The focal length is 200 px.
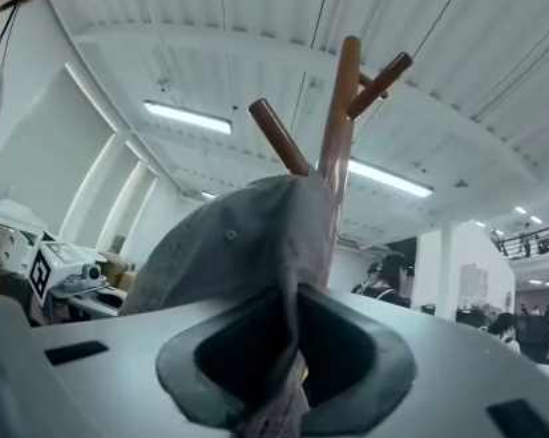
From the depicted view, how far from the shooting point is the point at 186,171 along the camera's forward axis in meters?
4.72

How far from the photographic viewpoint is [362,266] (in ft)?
15.27

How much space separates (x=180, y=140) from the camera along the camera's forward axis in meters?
3.10

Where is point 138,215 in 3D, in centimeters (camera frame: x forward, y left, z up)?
(445.1, 329.2, -0.4)

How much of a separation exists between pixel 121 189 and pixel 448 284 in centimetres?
614.8

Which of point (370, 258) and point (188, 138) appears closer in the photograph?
point (188, 138)

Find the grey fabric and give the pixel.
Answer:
(234, 247)

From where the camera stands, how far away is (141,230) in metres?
4.55

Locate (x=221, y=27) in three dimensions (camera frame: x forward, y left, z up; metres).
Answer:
(1.169, 0.468, 1.529)

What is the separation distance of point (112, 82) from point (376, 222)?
5.36 metres

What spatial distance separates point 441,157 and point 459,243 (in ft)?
5.43

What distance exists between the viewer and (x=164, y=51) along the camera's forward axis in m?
1.50

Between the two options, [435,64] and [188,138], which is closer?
[435,64]

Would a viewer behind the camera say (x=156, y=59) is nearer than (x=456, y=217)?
Yes

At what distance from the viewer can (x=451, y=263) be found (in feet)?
7.81

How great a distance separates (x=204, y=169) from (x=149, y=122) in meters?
1.51

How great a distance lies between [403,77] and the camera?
1.14 metres

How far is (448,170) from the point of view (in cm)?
189.0
